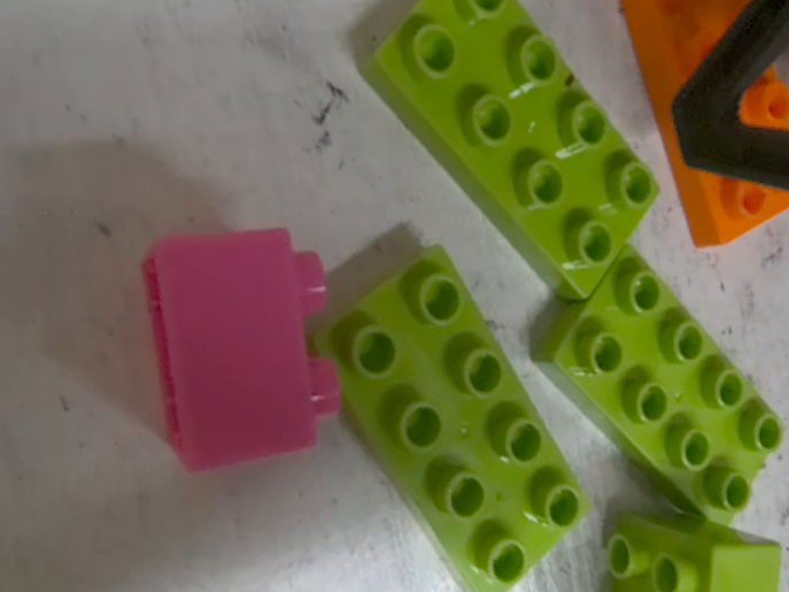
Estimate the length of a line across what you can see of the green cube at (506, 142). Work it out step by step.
True span ≈ 3.3 cm
Edge pixels: (460, 183), (576, 81)
Span in pixels = √((576 - 460)² + (183 - 81)²) = 154 px
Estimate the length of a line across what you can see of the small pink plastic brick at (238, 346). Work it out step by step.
True span ≈ 2.0 cm
Edge pixels: (157, 358), (303, 337)
Span in pixels = √((303 - 157)² + (358 - 337)²) = 148 px
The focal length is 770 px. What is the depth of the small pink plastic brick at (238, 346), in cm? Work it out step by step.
Distance from the camera = focal length · true span / span in pixels = 770 · 2.0 / 148 = 10.4 cm
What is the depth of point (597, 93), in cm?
17.4
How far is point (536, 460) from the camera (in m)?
0.154
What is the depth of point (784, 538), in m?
0.204
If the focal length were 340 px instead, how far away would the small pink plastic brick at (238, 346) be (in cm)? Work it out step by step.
Distance from the camera = focal length · true span / span in pixels = 340 · 2.0 / 148 = 4.6 cm
